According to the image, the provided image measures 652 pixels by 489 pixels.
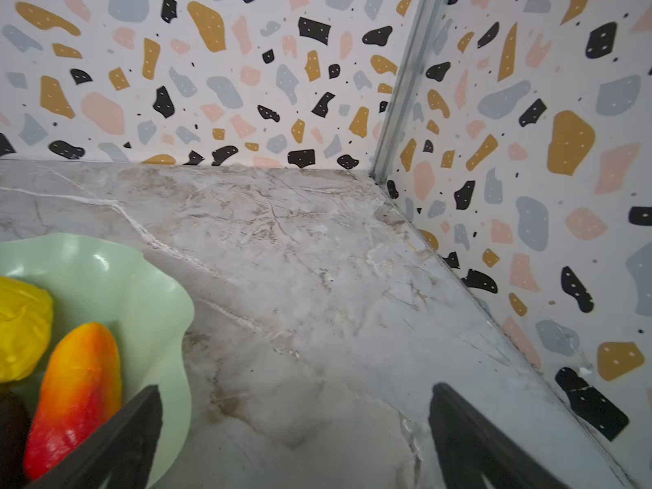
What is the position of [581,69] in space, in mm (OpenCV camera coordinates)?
(251, -164, 300)

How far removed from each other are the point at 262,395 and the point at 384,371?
10.4cm

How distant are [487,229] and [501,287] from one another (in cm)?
7.2

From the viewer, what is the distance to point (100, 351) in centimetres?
16.1

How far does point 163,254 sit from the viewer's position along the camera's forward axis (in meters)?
0.284

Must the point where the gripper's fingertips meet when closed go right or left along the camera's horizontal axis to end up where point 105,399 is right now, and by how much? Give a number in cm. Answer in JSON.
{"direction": "left", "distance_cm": 11.8}

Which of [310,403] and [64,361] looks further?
[310,403]

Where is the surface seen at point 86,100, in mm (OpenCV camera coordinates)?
(-367, -206, 378)

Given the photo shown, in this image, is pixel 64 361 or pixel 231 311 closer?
pixel 64 361

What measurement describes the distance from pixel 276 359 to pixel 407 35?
51.6cm

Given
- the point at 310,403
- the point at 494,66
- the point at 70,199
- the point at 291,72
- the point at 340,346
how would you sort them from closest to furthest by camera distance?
1. the point at 310,403
2. the point at 340,346
3. the point at 70,199
4. the point at 494,66
5. the point at 291,72

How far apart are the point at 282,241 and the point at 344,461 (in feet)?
0.717

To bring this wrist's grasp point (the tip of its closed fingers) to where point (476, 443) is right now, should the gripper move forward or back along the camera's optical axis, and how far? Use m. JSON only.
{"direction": "back", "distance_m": 0.018}

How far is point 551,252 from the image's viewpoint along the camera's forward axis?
0.327 metres

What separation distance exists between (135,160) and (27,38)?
0.605 ft

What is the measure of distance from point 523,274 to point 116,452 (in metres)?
0.407

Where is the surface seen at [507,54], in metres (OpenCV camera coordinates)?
(0.222, -0.220, 0.363)

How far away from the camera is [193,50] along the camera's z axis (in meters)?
0.388

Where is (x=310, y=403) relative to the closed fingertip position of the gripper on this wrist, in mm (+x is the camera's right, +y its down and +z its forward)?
(-2, 62, 113)

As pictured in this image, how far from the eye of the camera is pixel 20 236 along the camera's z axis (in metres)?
0.260

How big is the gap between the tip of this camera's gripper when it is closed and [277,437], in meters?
0.119

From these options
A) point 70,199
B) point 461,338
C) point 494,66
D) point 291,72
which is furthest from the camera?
point 291,72

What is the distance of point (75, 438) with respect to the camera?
0.129 meters

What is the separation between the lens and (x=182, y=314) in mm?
172

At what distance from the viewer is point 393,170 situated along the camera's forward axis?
1.895 ft

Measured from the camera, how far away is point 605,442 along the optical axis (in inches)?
11.41

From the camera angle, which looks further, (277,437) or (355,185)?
(355,185)
